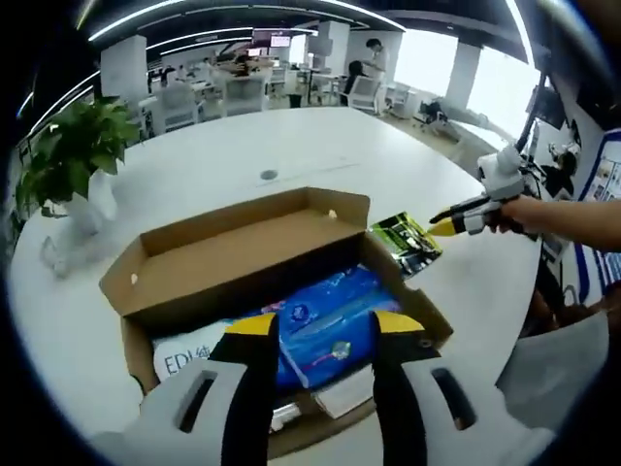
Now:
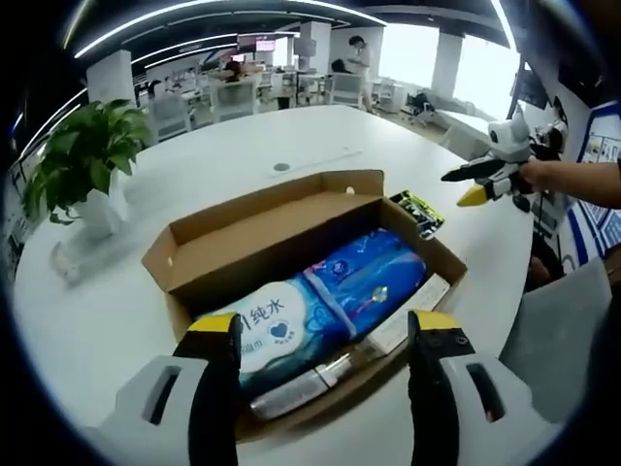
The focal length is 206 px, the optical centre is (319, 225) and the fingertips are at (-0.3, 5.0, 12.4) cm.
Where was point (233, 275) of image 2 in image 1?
[193, 304]
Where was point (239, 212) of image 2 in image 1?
[212, 226]
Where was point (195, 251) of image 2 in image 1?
[161, 269]
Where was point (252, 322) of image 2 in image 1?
[195, 362]
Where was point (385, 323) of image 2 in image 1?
[342, 384]
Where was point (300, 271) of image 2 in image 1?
[257, 308]
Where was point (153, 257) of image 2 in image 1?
[113, 276]
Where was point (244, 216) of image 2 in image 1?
[217, 231]
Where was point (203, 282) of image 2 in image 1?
[159, 310]
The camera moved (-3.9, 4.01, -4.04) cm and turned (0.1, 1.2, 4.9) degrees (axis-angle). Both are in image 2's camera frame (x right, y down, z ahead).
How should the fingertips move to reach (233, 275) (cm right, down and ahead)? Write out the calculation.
In image 1: (193, 304)
Lens distortion: too large to triangulate
Estimated depth ≈ 19.3 cm
Right of the camera ≈ -8.7 cm
Down from the camera ≈ 5.1 cm
From the fingertips = (right, down, depth) - fingertips = (-8.7, 5.1, 19.3) - (-0.3, 5.0, 12.4) = (-8.4, 0.1, 6.9) cm
Would the fingertips close on that exact spot? no
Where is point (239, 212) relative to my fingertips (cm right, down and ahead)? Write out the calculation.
In image 1: (212, 226)
Lens distortion: too large to triangulate
Estimated depth ≈ 32.6 cm
Right of the camera ≈ -13.4 cm
Down from the camera ≈ -2.2 cm
From the fingertips = (right, down, depth) - fingertips = (-13.4, -2.2, 32.6) - (-0.3, 5.0, 12.4) = (-13.1, -7.2, 20.2) cm
Would the fingertips close on that exact spot? no
